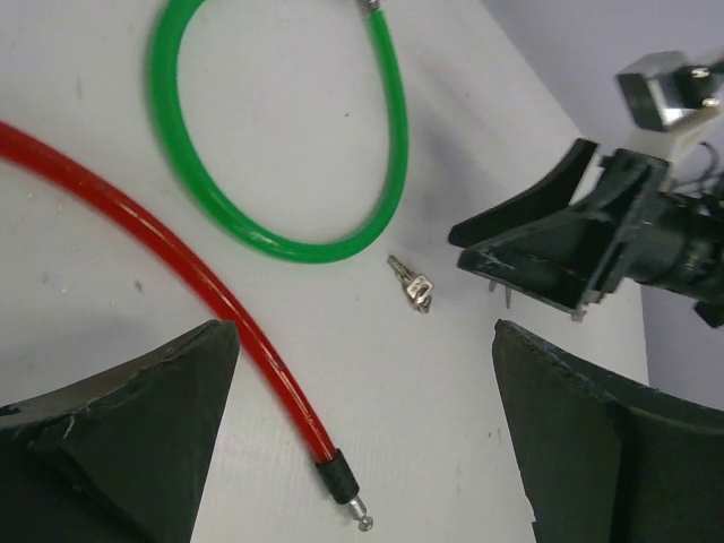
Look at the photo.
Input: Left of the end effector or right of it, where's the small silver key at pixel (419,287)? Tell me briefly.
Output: Easy: right.
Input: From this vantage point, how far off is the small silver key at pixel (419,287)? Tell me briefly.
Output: It's about 332 mm away.
